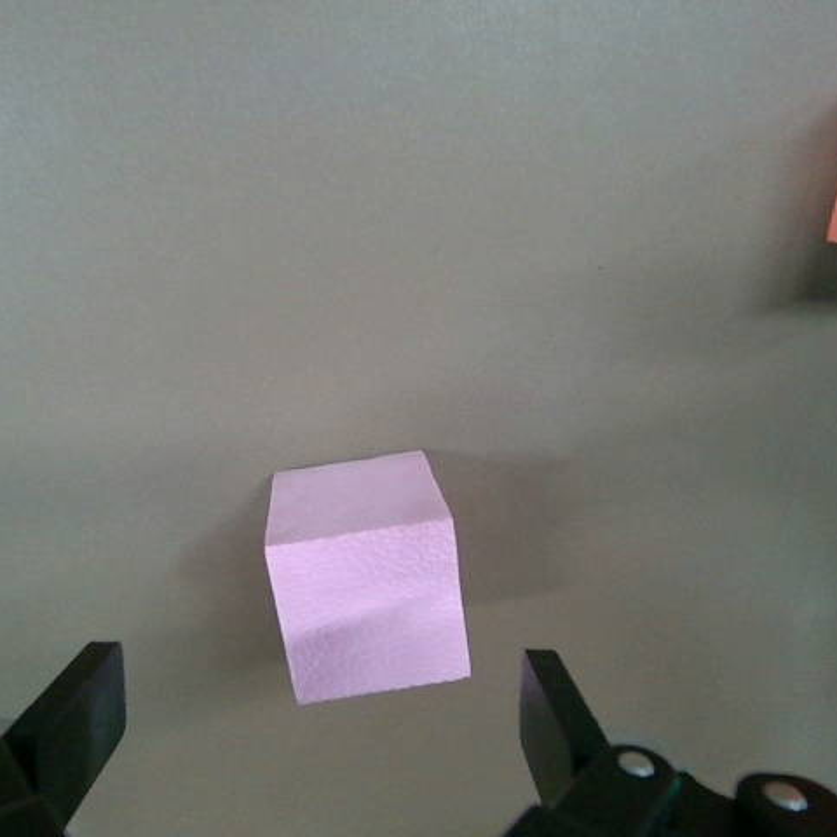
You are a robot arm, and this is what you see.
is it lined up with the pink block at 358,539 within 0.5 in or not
no

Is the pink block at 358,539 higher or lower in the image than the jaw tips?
higher

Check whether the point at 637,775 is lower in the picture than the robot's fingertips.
yes

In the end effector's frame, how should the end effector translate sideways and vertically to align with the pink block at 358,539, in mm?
right by 8 mm, then up by 24 mm

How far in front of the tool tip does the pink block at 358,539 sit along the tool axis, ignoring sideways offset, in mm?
42 mm

